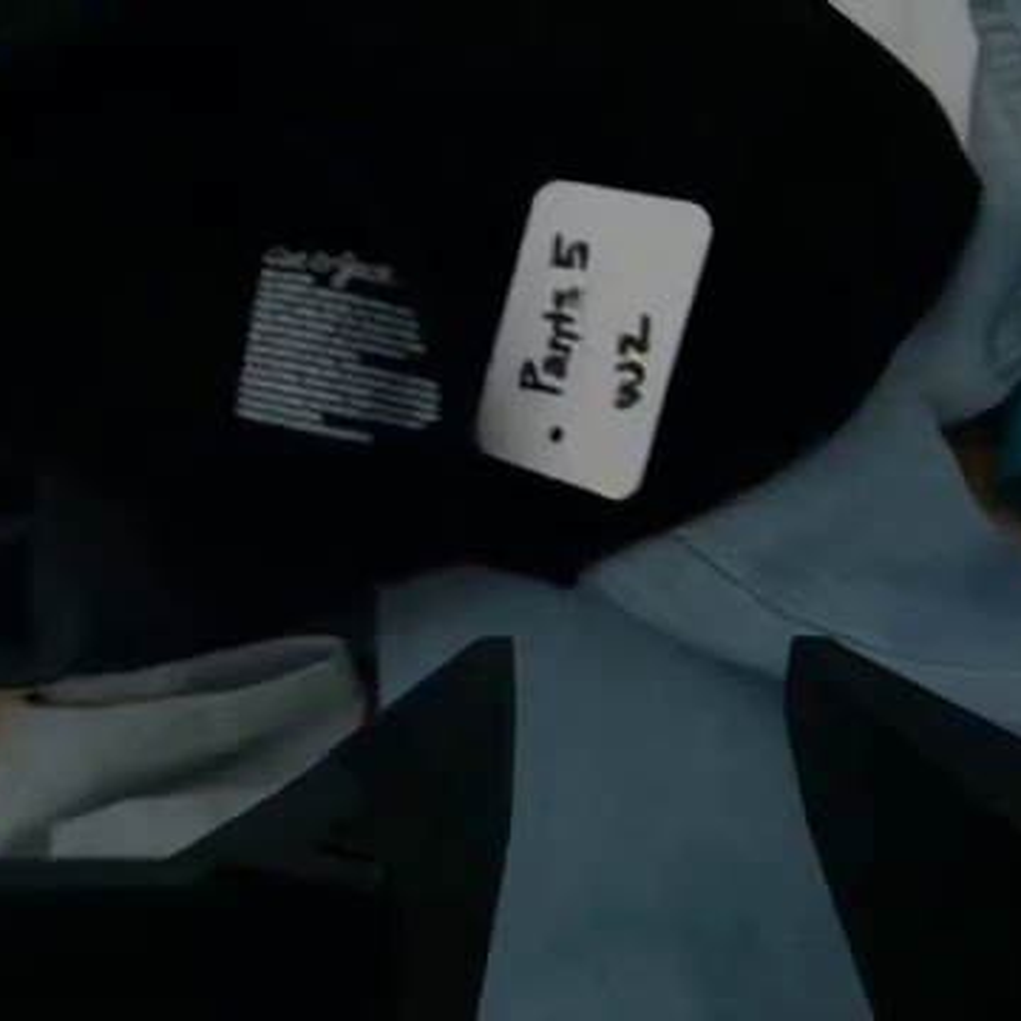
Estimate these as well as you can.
- how long the white tag in real life
(Unit: centimeters)
- ~5.1 centimeters
